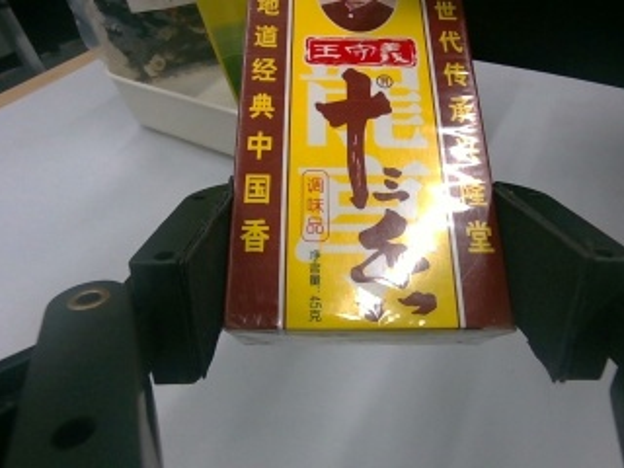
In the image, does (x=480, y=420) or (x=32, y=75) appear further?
(x=32, y=75)

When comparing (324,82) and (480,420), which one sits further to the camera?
(480,420)

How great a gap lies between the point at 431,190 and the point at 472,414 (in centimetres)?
13.2

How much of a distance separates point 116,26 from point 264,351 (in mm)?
250

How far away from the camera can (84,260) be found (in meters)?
0.256

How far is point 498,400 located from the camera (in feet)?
0.587

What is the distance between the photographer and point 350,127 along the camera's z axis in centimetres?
9.1

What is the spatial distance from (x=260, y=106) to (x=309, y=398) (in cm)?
13.8

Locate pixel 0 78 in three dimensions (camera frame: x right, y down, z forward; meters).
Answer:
(-1.327, -0.664, 1.861)

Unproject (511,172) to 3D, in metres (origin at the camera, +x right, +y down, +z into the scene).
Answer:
(0.136, -0.042, 0.278)

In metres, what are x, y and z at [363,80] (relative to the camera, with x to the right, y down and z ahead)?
(0.012, -0.035, 0.096)

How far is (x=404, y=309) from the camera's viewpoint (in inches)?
3.07

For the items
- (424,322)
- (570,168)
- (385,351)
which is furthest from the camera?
(570,168)

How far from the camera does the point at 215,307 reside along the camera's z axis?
0.077 m

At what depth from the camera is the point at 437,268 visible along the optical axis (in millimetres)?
81

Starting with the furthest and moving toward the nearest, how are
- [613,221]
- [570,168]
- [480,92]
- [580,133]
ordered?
[480,92]
[580,133]
[570,168]
[613,221]

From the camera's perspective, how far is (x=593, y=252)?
6.2 centimetres

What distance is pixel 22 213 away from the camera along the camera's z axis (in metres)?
0.290

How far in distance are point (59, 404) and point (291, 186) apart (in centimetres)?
5.4

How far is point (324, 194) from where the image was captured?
86 mm

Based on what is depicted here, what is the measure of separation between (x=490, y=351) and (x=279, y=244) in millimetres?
153

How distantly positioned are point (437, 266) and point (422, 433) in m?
0.122

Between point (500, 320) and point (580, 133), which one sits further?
point (580, 133)
